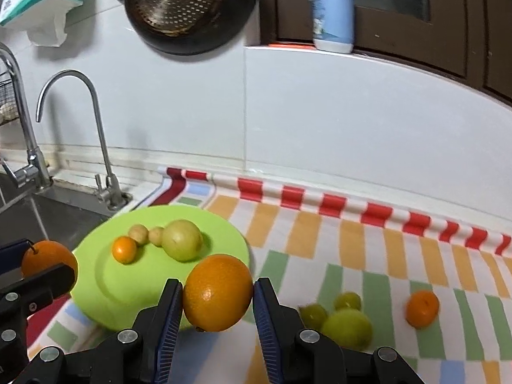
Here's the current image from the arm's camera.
In the real scene, the green apple at (347,328) and the small orange fruit at (125,249) are separated by 255 mm, point to point.
The direct distance between the striped cloth at (366,245) and the tangerine at (422,308) works out to 142 mm.
For the small orange fruit at (125,249), the width is 34 mm.
Of the pale green fruit at (182,246) and the green apple, the more remote from the camera is the pale green fruit.
